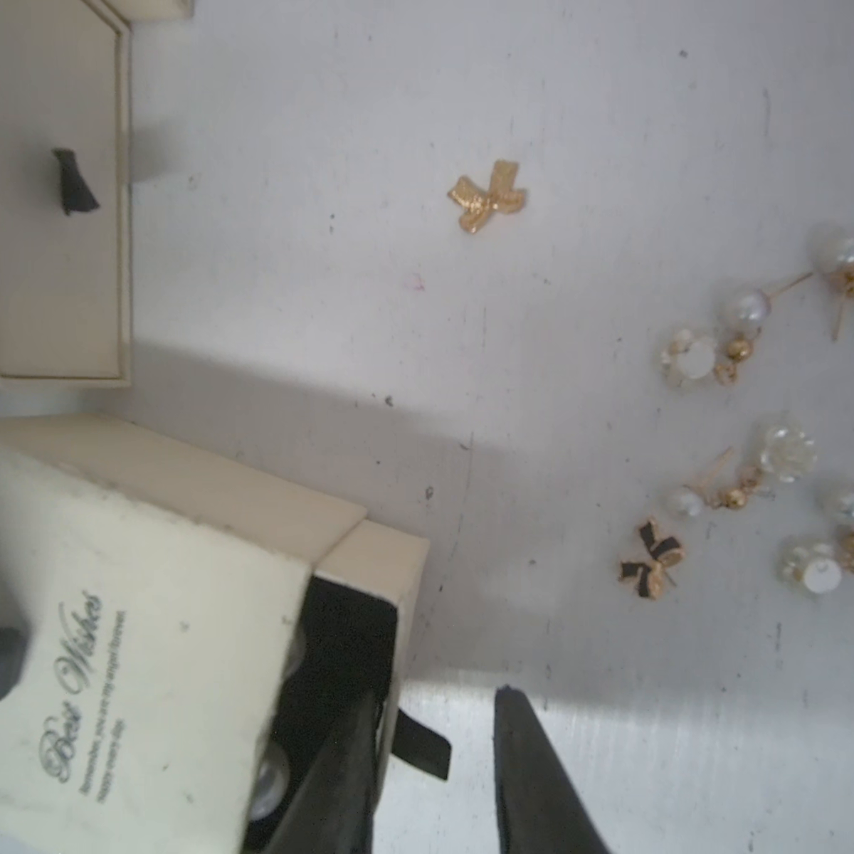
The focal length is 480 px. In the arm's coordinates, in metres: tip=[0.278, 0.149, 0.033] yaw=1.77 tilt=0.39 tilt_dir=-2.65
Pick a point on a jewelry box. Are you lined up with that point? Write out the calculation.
Jewelry box: at (146, 592)
Spot straight below the gripper: (422, 651)
Gap right in the picture ≈ -0.048 m
Gap up in the picture ≈ 0.025 m
Picture right, in the arm's axes = (cos(yaw), sin(yaw)) = (cos(1.77), sin(1.77)) = (-0.198, 0.980)
Picture up, in the arm's axes = (-sin(yaw), cos(yaw)) = (-0.980, -0.198)
Move = gap right * picture right + gap up * picture up = -0.048 * (-0.198, 0.980) + 0.025 * (-0.980, -0.198) = (-0.015, -0.052) m
Target = tip + move = (0.278, 0.149) + (-0.015, -0.052) = (0.263, 0.097) m
Length of the move = sqrt((-0.015)^2 + (-0.052)^2) = 0.054 m
Lined up (within 0.02 m)? 0.054 >= 0.02, so no
